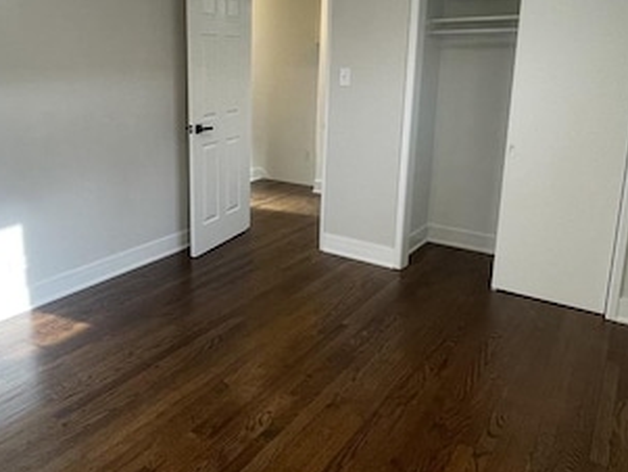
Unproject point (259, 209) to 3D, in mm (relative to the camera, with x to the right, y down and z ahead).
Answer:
(-567, -278, 5277)

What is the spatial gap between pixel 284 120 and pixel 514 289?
10.8 ft

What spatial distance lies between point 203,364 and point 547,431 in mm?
1428

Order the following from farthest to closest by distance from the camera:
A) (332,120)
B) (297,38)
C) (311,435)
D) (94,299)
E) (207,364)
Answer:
1. (297,38)
2. (332,120)
3. (94,299)
4. (207,364)
5. (311,435)

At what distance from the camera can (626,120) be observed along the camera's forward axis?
3.05 metres

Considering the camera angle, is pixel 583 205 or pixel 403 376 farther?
pixel 583 205

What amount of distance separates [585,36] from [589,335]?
156cm

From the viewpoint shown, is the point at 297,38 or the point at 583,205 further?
the point at 297,38

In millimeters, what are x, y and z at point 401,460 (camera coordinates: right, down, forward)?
(281, 771, 2117)

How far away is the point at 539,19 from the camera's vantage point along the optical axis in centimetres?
309

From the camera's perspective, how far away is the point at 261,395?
242cm

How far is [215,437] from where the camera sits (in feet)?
7.01

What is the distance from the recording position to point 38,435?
6.73ft

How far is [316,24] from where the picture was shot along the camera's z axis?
557 cm

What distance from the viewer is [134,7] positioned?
10.6 ft

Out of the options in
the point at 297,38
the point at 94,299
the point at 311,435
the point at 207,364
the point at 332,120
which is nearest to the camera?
the point at 311,435

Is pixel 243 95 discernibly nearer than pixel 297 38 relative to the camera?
Yes

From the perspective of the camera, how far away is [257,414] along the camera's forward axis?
2.29m

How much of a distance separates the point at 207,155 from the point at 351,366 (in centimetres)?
193

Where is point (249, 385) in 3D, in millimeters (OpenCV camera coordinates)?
(-309, 635, 2481)

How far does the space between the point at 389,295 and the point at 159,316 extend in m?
1.38

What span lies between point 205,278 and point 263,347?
37.8 inches

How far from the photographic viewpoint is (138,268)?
3.68 meters
